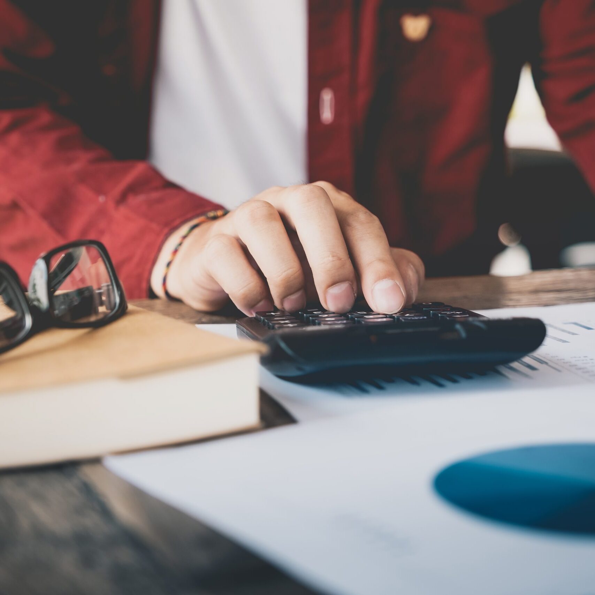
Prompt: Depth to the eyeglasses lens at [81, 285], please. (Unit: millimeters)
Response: 384 mm.

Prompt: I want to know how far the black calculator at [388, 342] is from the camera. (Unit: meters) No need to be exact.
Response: 0.34 m.

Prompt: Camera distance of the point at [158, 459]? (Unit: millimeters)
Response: 294 mm.

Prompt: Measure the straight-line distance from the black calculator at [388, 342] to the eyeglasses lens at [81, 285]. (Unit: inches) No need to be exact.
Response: 5 in.

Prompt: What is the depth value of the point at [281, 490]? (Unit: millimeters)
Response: 279 mm.

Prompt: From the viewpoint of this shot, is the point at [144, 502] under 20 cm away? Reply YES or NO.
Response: NO.

